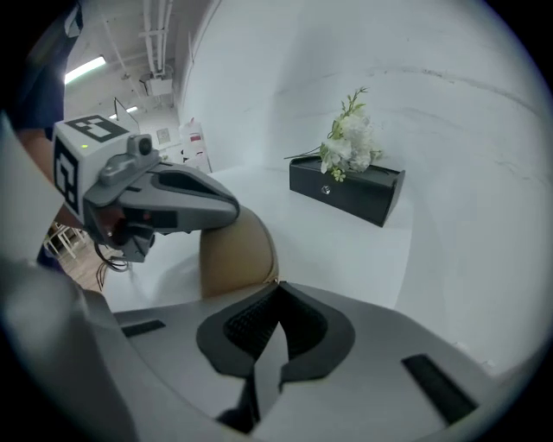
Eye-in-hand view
farther from viewpoint the surface at (259,167) vs the surface at (286,243):
The surface at (259,167)
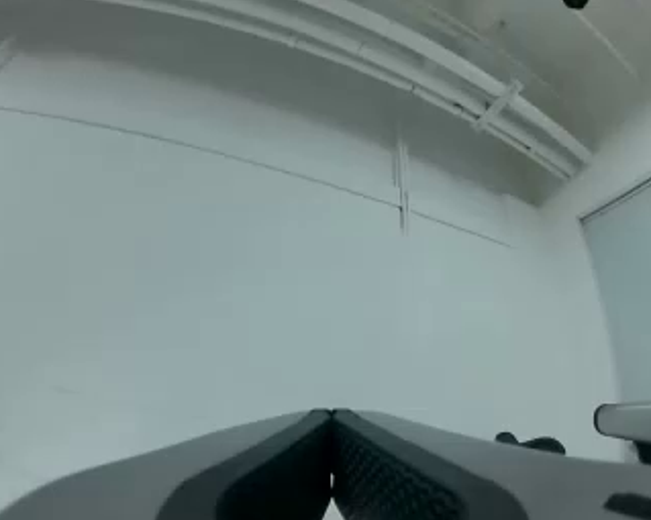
farther from viewpoint the surface at (317,86) vs the surface at (488,298):
The surface at (317,86)
